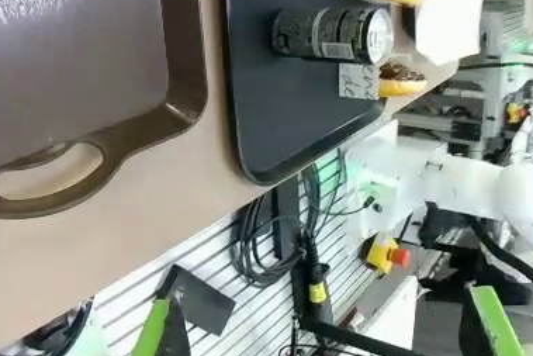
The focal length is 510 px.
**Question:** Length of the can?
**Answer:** around 4.7 inches

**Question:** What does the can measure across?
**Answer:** around 2.0 inches

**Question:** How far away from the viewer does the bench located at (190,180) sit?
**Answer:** around 17.5 inches

